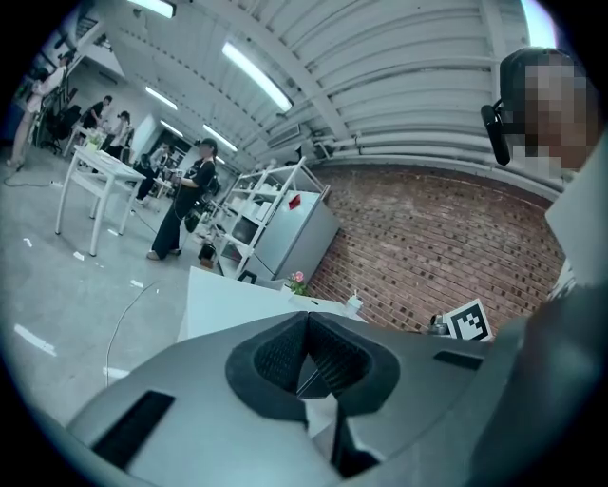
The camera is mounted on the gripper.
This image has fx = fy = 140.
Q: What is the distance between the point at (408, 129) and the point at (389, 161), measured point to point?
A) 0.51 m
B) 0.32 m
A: A
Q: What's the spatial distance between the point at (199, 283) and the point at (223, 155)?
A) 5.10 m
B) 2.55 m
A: A
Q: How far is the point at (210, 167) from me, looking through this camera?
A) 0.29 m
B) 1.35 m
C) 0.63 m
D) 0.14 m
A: B
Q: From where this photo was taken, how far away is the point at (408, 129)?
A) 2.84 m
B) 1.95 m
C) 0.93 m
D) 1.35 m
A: D
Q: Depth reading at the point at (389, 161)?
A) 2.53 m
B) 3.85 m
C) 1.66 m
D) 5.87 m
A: C
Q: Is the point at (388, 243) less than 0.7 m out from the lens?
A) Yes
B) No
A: B
